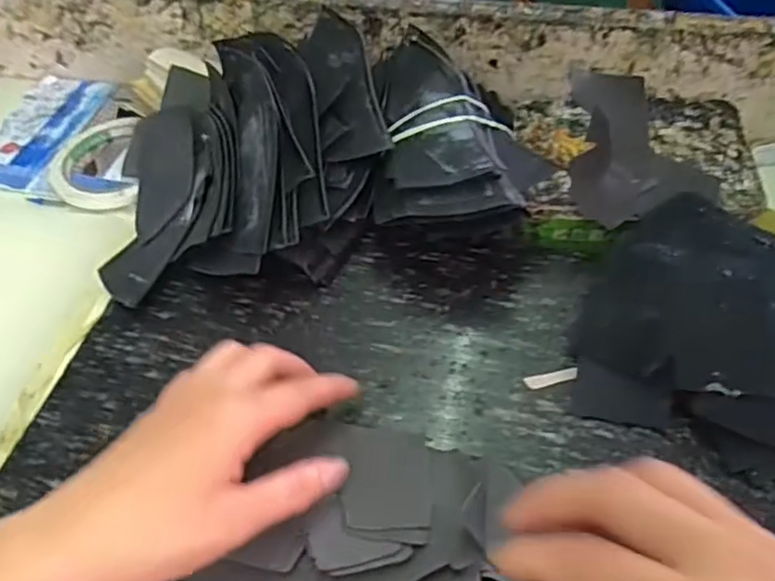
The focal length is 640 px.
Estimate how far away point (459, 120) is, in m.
0.38
